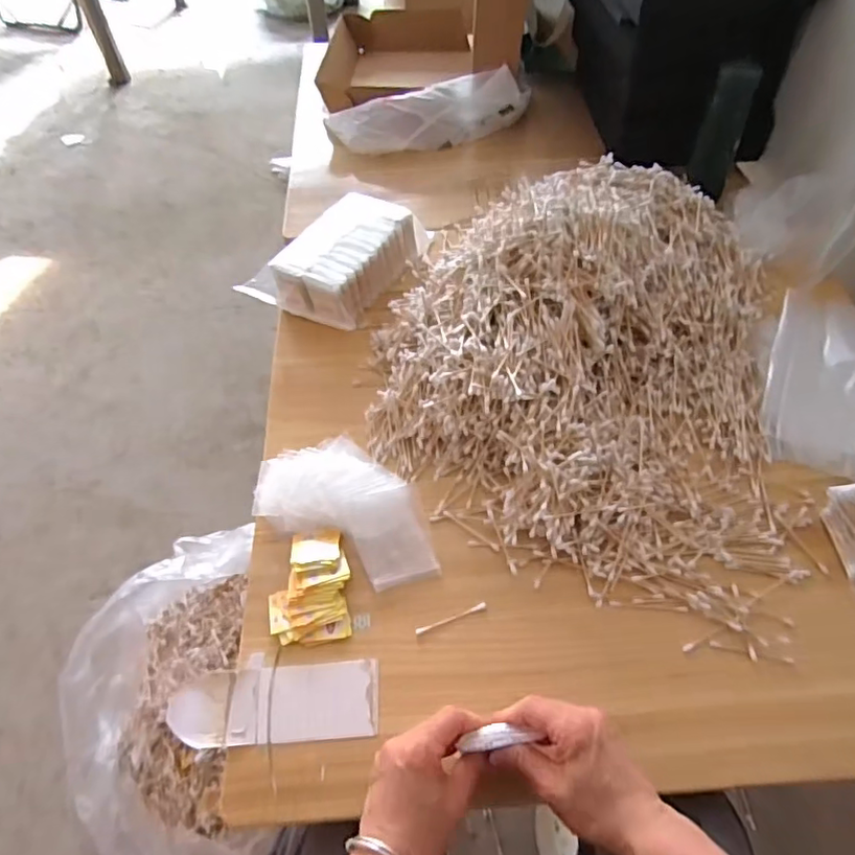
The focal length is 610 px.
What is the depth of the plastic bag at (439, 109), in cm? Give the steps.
Edges: (331, 139), (529, 89)
Physical span ≈ 34.3 cm
Span in pixels = √((529 − 331)² + (139 − 89)²) = 204 px
Distance = focal length × physical span ÷ span in pixels = 610 × 34.3 ÷ 204 = 102.6 cm
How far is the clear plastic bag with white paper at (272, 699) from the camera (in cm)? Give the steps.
Edges: (166, 711), (378, 696)
Physical span ≈ 18.0 cm
Span in pixels = √((378 − 166)² + (711 − 696)²) = 213 px
Distance = focal length × physical span ÷ span in pixels = 610 × 18.0 ÷ 213 = 51.5 cm
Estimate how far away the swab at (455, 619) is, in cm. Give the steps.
Edges: (415, 634), (486, 605)
Physical span ≈ 6.9 cm
Span in pixels = √((486 − 415)² + (634 − 605)²) = 77 px
Distance = focal length × physical span ÷ span in pixels = 610 × 6.9 ÷ 77 = 54.7 cm
